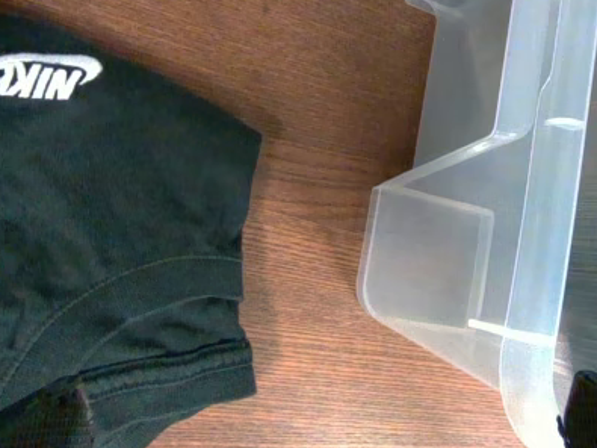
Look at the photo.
Question: Along the camera's optical axis, how much farther is the spot at pixel [393, 206] than the black shirt at [14, 256]?
A: 10cm B: 6cm
Answer: B

Question: Can you tell me which is farther away, the spot at pixel [209, 196] or the spot at pixel [281, 52]?
A: the spot at pixel [209, 196] B: the spot at pixel [281, 52]
Answer: B

Question: Okay, how far behind the spot at pixel [192, 271] does the spot at pixel [233, 441] sit?
A: 2cm B: 3cm
Answer: B

Question: Depth to the spot at pixel [239, 164], please.
A: 21cm B: 13cm C: 60cm D: 36cm
Answer: A

